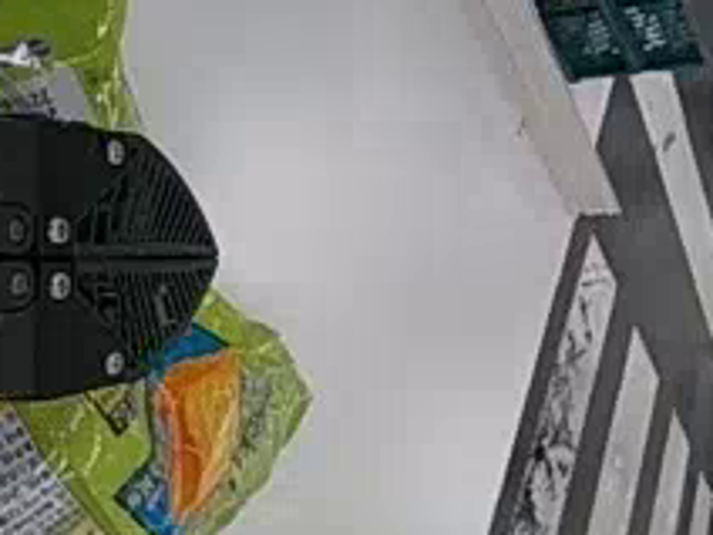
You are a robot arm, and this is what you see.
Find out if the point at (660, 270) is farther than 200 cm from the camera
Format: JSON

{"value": true}

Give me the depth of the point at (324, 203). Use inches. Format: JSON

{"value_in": 15.3}

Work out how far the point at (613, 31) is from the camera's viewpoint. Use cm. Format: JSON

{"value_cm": 54.6}

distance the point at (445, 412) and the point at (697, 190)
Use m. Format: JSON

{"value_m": 4.291}

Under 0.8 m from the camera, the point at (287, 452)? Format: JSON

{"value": true}

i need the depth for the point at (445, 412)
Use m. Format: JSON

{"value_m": 0.493}

